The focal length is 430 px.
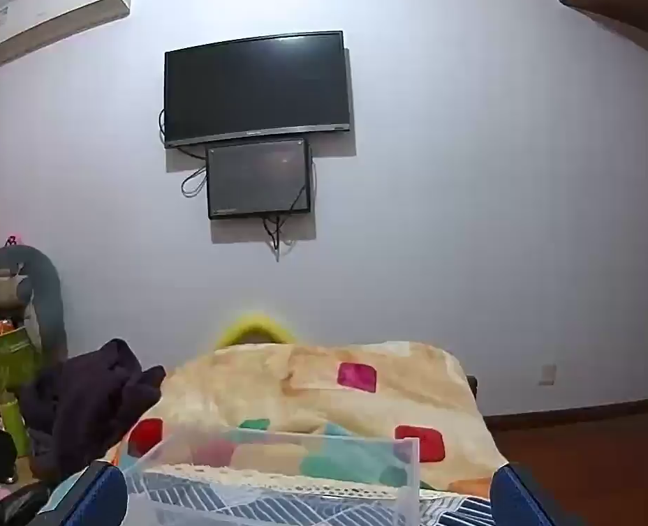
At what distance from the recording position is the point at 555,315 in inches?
66.10

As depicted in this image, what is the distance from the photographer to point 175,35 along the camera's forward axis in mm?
1622

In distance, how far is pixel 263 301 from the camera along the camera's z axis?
5.558ft

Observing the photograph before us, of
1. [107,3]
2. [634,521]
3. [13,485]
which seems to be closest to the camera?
[13,485]

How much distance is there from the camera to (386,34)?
161.1 centimetres

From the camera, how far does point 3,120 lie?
1647 millimetres

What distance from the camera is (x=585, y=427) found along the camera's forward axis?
164.0cm

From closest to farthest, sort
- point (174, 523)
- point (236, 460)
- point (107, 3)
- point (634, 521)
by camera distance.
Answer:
point (174, 523) < point (236, 460) < point (634, 521) < point (107, 3)

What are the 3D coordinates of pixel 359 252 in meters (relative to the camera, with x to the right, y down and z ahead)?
(0.136, -0.041, 1.674)

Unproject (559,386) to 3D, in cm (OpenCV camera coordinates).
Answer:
(108.5, 51.4, 170.3)

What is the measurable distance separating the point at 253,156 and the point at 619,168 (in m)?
1.603

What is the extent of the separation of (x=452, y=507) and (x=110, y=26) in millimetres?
2167

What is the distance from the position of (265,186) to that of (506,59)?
1.171 meters

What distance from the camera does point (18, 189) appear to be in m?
1.666

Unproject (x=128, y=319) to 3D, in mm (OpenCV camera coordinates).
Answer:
(-832, 218, 1704)

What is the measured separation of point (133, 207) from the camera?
5.484 feet

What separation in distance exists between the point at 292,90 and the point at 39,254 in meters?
1.264

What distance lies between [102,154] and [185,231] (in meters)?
0.531

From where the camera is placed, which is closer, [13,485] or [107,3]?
[13,485]

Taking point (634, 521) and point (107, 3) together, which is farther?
point (107, 3)

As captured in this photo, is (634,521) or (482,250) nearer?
(634,521)

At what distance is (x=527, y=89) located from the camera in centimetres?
161.5

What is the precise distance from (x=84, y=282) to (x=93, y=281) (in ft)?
0.161
